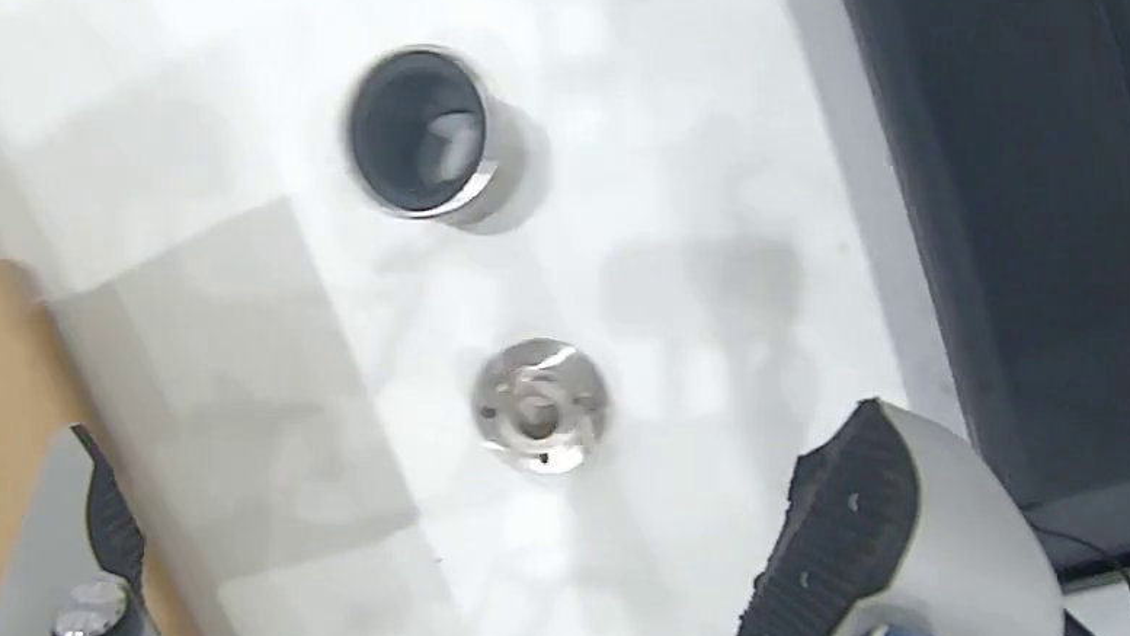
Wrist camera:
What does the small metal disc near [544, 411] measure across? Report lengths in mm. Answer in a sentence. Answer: A gripper closing on the small metal disc near [544, 411] needs an opening of about 56 mm.
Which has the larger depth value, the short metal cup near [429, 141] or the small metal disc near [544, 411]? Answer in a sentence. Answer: Comparing the small metal disc near [544, 411] and the short metal cup near [429, 141], the more distant object is the small metal disc.
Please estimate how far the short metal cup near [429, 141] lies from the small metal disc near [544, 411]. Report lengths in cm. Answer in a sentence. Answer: The short metal cup near [429, 141] and the small metal disc near [544, 411] sit about 11.6 cm from each other.
